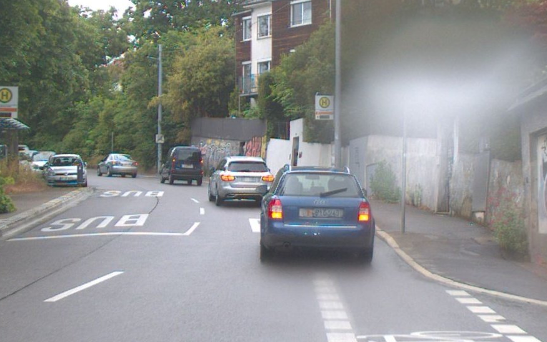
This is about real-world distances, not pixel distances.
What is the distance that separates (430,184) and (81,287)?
1713cm

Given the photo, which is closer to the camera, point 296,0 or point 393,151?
point 393,151

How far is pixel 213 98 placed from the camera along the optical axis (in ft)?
223

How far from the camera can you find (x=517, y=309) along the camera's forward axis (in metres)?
10.5

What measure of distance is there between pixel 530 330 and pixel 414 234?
10872 mm

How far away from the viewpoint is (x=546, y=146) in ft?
57.2

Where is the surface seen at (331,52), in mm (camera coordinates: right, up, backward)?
(2438, 4689, -41645)

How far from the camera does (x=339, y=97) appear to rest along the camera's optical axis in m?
39.1

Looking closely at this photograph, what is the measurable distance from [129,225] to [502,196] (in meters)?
8.16

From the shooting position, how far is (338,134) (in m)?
39.1

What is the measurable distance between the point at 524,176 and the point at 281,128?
34.6m

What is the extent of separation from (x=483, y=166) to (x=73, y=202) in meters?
16.2

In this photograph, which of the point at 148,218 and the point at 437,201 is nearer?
the point at 148,218

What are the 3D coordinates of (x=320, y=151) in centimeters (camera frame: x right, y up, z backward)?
(206, 81, -4414)

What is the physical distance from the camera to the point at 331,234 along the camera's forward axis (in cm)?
1423

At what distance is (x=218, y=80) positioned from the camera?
6733 cm

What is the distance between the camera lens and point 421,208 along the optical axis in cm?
2795

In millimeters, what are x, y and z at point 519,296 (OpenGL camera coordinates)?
(2820, -1365, -11455)

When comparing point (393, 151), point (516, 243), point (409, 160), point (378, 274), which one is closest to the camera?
point (378, 274)

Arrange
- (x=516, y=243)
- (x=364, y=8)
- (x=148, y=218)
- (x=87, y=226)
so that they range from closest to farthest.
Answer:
(x=516, y=243), (x=87, y=226), (x=148, y=218), (x=364, y=8)

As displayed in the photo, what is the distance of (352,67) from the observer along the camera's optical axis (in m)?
39.5

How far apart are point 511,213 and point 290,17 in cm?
4479
